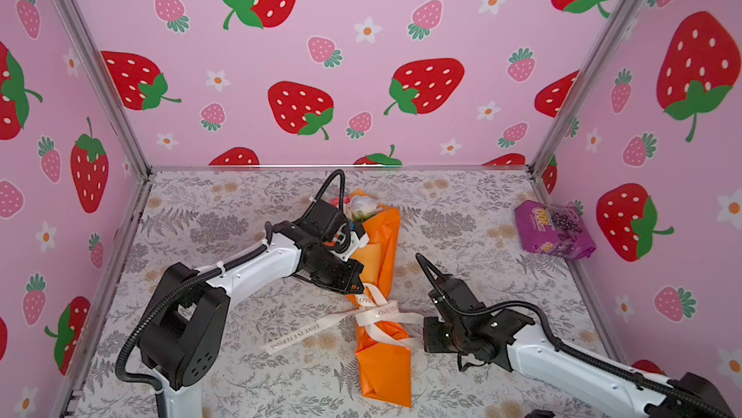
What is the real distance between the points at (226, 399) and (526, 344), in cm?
57.2
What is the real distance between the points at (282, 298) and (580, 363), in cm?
61.5
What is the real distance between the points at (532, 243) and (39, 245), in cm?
111.1
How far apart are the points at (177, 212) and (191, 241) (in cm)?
11.1
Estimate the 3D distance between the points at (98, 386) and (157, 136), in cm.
66.5
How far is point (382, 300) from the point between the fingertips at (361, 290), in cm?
4.7
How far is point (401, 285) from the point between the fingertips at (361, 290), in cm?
15.5
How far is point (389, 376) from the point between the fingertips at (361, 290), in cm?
18.0
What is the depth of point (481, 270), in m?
1.02
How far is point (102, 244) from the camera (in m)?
1.05
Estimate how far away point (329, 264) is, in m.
0.78
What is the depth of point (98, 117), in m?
1.05
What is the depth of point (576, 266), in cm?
107.5
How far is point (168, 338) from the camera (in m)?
0.50
